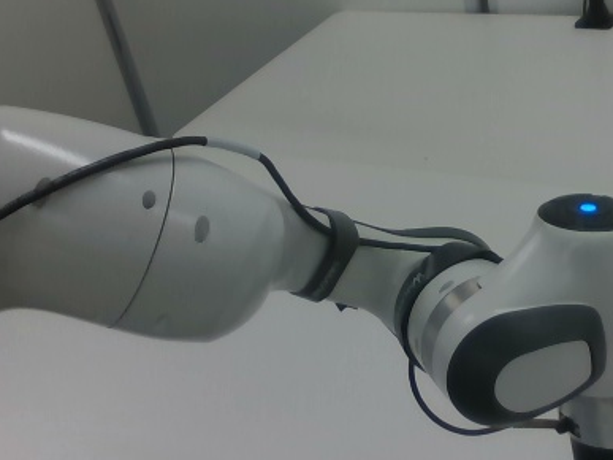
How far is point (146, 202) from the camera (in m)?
0.504
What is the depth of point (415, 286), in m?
0.690
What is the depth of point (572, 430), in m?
0.712
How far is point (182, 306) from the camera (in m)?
0.519
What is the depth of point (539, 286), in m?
0.629
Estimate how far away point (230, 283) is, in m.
0.526
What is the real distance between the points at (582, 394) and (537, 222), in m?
0.131
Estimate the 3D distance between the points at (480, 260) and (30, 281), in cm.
31.4
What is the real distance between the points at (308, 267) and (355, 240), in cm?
4.0
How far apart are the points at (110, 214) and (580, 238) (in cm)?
29.9
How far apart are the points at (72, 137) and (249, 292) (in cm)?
12.7
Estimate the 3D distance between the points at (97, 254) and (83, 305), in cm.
3.5
